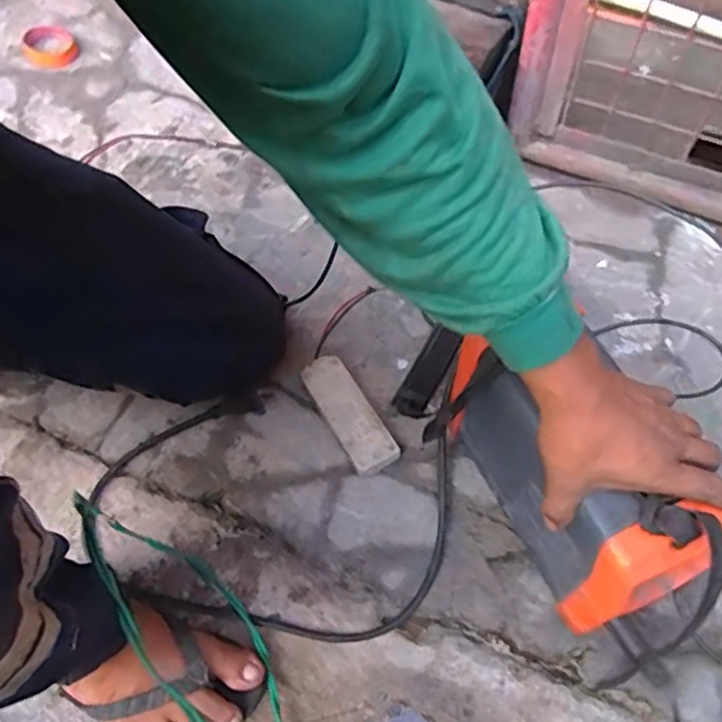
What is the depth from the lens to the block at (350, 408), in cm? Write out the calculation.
Edges: (312, 360), (385, 468)
Actual span across the line of sight ≈ 13.5 cm
Span in pixels = √((385 − 312)² + (468 − 360)²) = 130 px
Focal length ≈ 660 px
Distance = focal length × actual span ÷ span in pixels = 660 × 13.5 ÷ 130 = 68.5 cm
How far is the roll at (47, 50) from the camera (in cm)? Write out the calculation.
Edges: (20, 48), (79, 48)
Actual span across the line of sight ≈ 8.8 cm
Span in pixels = 79 − 20 = 59 px
Distance = focal length × actual span ÷ span in pixels = 660 × 8.8 ÷ 59 = 98.4 cm
